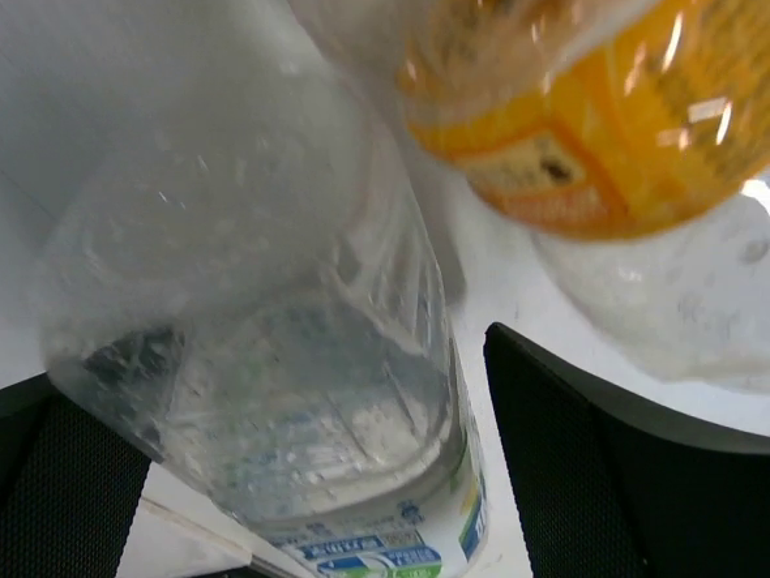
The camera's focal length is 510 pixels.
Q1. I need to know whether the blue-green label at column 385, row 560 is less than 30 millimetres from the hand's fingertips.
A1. No

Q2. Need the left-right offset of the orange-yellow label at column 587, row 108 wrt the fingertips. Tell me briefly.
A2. I'd say 33 millimetres right.

